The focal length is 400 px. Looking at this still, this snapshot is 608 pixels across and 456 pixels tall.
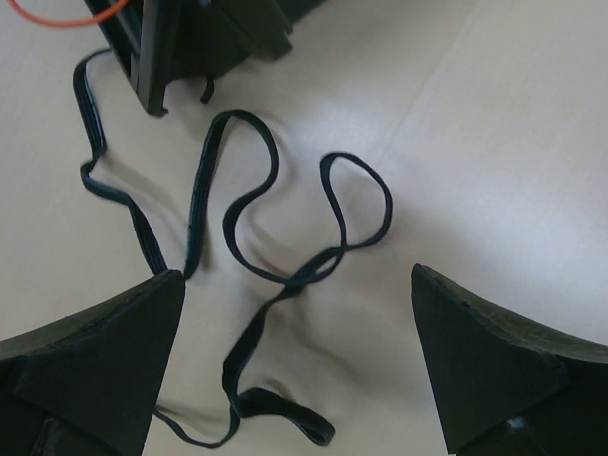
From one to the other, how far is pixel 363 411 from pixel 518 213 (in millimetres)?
109

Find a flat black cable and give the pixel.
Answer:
(238, 214)

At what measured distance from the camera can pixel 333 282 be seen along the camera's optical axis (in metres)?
0.175

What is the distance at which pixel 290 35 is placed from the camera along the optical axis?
172 mm

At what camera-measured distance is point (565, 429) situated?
0.199ft

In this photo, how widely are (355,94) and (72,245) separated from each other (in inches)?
6.23

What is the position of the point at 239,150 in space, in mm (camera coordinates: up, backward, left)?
(35, -180, 29)

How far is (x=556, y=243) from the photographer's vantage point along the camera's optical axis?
0.156 metres

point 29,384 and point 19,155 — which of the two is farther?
point 19,155

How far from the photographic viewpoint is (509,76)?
0.510 ft

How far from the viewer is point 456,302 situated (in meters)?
0.104

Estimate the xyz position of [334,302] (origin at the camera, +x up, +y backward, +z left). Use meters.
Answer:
(-0.033, -0.175, -0.014)

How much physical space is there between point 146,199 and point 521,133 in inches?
6.67

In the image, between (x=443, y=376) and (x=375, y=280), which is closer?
(x=443, y=376)

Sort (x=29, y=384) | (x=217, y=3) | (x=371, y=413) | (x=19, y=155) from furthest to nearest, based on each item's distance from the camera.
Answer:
1. (x=19, y=155)
2. (x=371, y=413)
3. (x=217, y=3)
4. (x=29, y=384)

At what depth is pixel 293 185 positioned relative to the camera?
17.6 cm

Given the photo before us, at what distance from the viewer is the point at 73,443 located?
0.267ft
